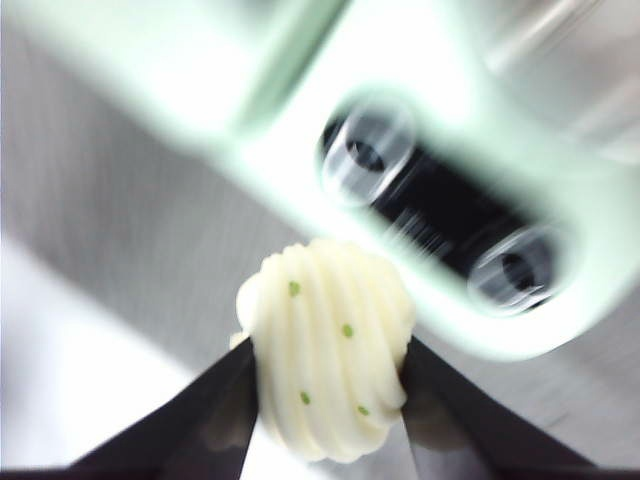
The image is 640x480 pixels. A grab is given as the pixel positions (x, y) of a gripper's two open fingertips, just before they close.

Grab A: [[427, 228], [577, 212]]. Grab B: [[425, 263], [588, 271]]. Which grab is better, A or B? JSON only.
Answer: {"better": "B", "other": "slips"}

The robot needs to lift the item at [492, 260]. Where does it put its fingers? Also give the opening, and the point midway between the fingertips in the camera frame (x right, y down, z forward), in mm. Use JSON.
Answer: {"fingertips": [[418, 280], [599, 256]], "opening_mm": 80, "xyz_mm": [83, 14, 211]}

